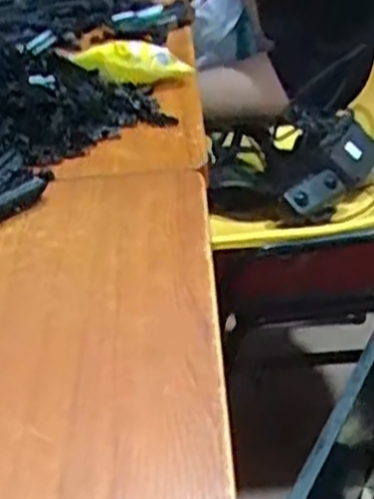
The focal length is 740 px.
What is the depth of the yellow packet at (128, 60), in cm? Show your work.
Edge pixels: (71, 62), (186, 62)
Real size ≈ 13.9 cm
Apparent size = 186 - 71 = 115 px
Distance = focal length × real size / apparent size = 740 × 13.9 / 115 = 89.4 cm
